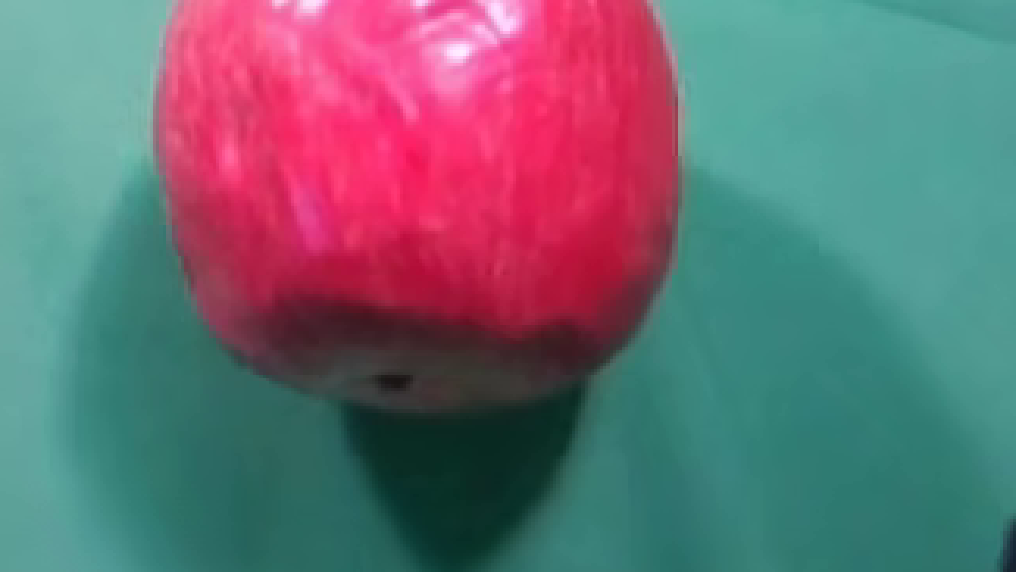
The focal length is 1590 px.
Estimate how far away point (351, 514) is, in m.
0.261
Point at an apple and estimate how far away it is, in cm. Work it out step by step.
Position in the image: (417, 126)
Opposite edges: (154, 142), (676, 142)
Span in pixels = 676 - 154 = 522 px
True span ≈ 7.1 cm
Depth = focal length × true span / span in pixels = 1590 × 7.1 / 522 = 21.6 cm
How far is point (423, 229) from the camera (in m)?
0.197
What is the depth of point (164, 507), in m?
0.261
